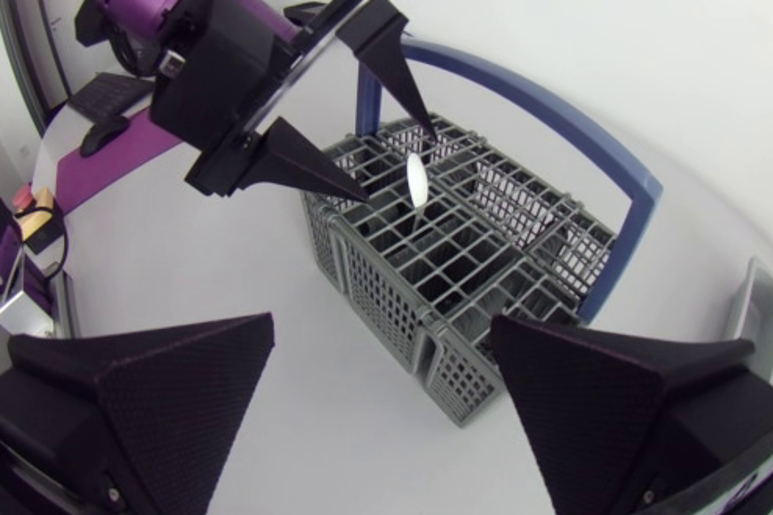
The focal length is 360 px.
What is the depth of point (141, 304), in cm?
30.9
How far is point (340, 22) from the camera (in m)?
0.15
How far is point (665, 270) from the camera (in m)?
0.34
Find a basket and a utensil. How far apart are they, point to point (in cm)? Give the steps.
Basket: pixel (448, 265), depth ≈ 20.4 cm
Utensil: pixel (415, 179), depth ≈ 22.2 cm
Difference in the image plane ≈ 5.5 cm
Depth difference = 22.2 − 20.4 = 1.8 cm
Straight-line distance = √(difference in the image plane² + depth difference²) = √(5.5² + 1.8²) = 5.8 cm
